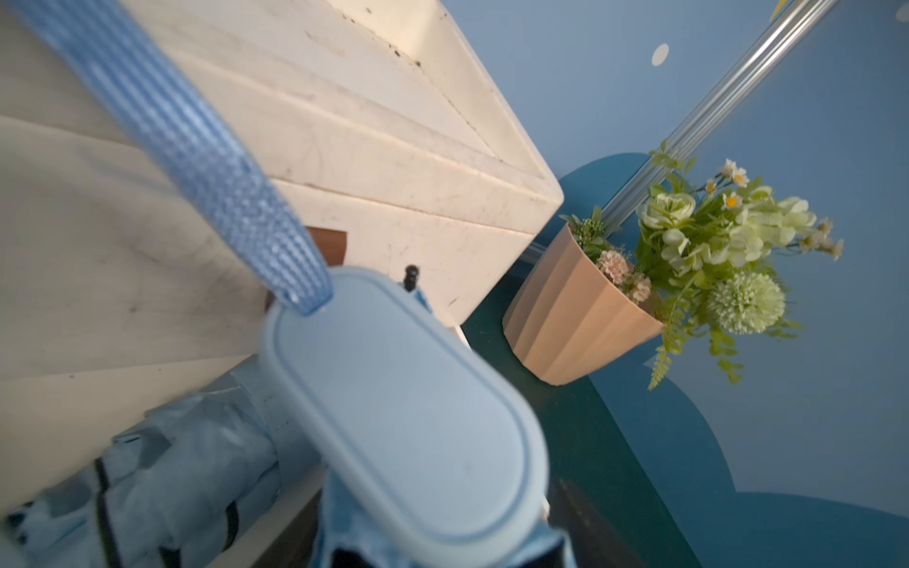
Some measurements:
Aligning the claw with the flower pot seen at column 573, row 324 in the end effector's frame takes 0.158 metres right and 0.119 metres down.
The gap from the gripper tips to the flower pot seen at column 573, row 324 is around 0.351 metres.
